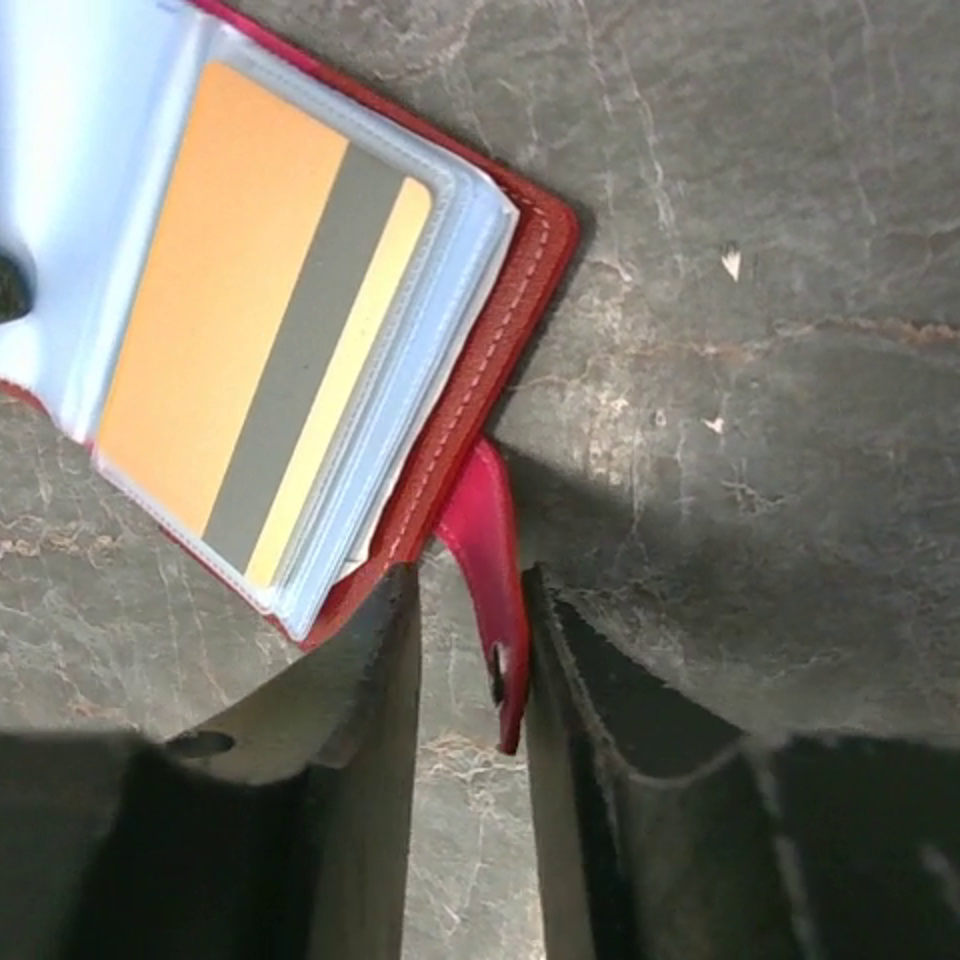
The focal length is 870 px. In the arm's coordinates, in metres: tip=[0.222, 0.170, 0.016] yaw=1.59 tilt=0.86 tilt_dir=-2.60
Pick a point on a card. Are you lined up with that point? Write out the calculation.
Card: at (293, 219)
Spot straight below the gripper: (475, 577)
Gap right in the picture ≈ -0.033 m
Gap up in the picture ≈ 0.062 m
Picture right, in the arm's axes = (cos(yaw), sin(yaw)) = (cos(1.59), sin(1.59)) = (-0.019, 1.000)
Picture up, in the arm's axes = (-sin(yaw), cos(yaw)) = (-1.000, -0.019)
Move = gap right × picture right + gap up × picture up = -0.033 × (-0.019, 1.000) + 0.062 × (-1.000, -0.019) = (-0.061, -0.034) m
Goal = tip + move = (0.222, 0.170) + (-0.061, -0.034) = (0.161, 0.136) m
Length of the move = √((-0.061)² + (-0.034)²) = 0.070 m
Lined up (within 0.02 m)? 0.070 ≥ 0.02, so no
